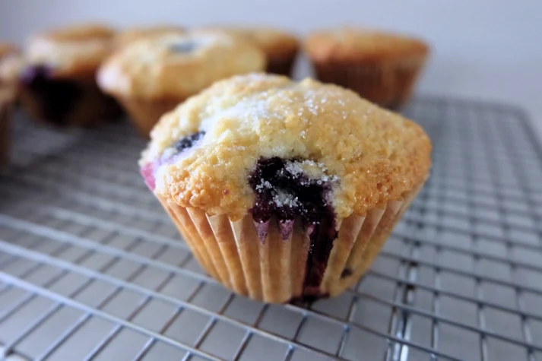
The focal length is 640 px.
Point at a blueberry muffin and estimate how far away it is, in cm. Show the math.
Pixel: (283, 182)
Edge pixels: (142, 172), (416, 191)
Size in the image = √((416 - 142)² + (191 - 172)²) = 275 px
Actual size ≈ 7.3 cm
Depth = focal length · actual size / size in the image = 640 · 7.3 / 275 = 17.0 cm
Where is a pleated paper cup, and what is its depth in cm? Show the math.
Pixel: (283, 254)
Edge pixels: (192, 250), (379, 250)
Size in the image = 379 - 192 = 187 px
Actual size ≈ 5.2 cm
Depth = focal length · actual size / size in the image = 640 · 5.2 / 187 = 17.8 cm
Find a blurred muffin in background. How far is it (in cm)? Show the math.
Pixel: (172, 71)
Edge pixels: (104, 90), (258, 48)
Size in the image = √((258 - 104)² + (90 - 48)²) = 160 px
Actual size ≈ 6.6 cm
Depth = focal length · actual size / size in the image = 640 · 6.6 / 160 = 26.4 cm
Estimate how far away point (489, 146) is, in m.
0.28
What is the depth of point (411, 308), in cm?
17.9
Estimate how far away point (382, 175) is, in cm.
16.4
